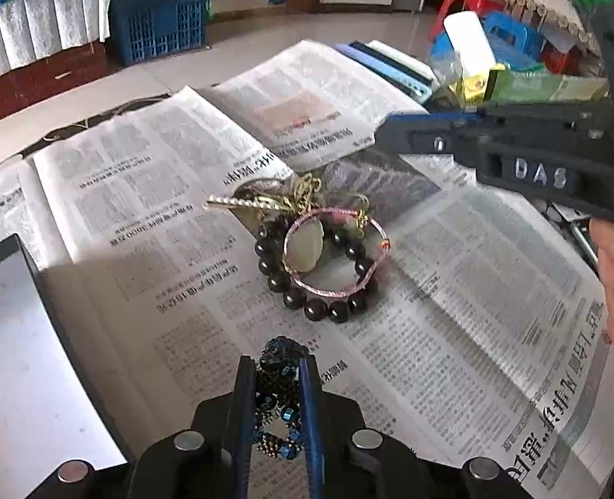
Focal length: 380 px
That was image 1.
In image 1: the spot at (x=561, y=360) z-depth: 23.2 cm.
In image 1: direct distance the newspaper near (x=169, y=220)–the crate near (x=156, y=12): 153.3 cm.
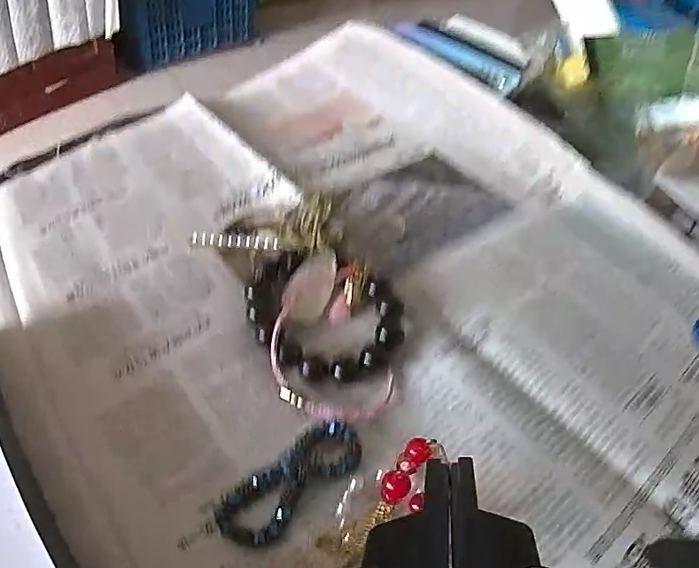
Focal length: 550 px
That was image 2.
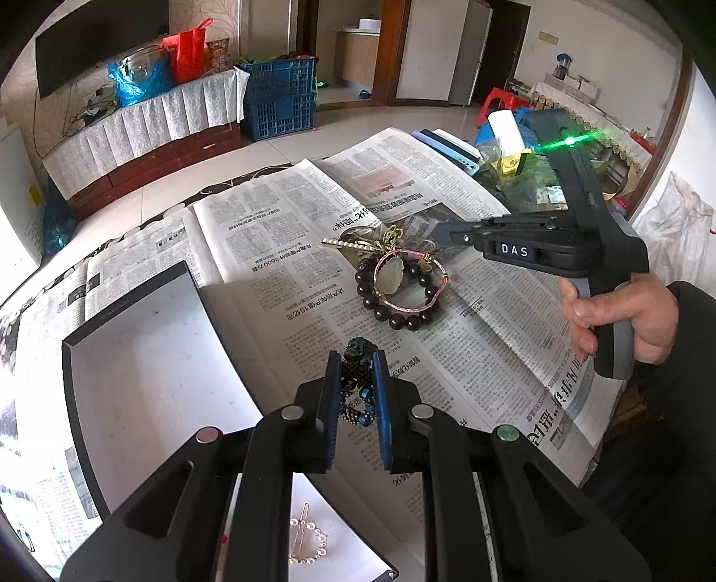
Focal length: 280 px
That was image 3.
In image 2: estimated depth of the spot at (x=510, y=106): 44.6 cm.
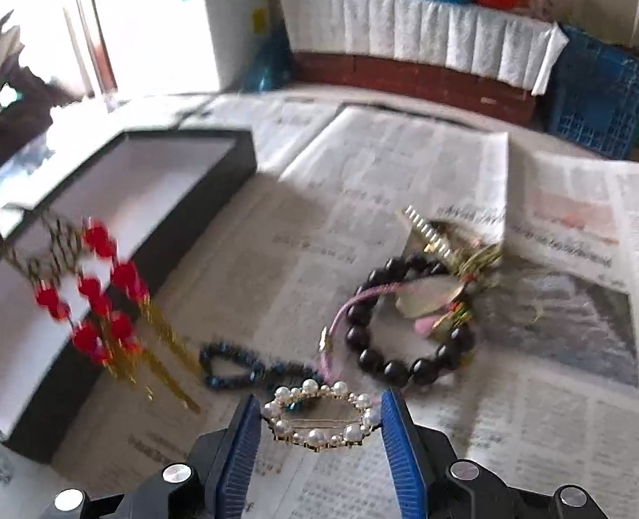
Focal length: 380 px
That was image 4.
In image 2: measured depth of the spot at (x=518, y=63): 45.6 cm.
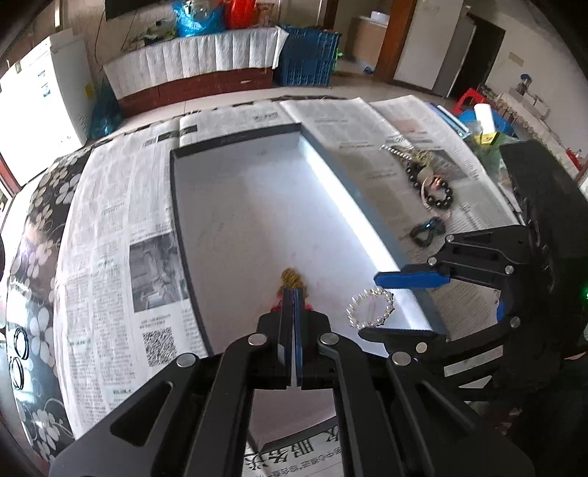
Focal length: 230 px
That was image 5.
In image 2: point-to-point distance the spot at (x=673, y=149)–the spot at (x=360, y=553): 35.8 cm.
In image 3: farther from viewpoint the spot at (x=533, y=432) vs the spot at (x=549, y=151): The spot at (x=533, y=432).
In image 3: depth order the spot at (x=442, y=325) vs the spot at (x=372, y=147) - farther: The spot at (x=372, y=147).
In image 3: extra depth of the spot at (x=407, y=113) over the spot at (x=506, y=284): 174.1 cm.
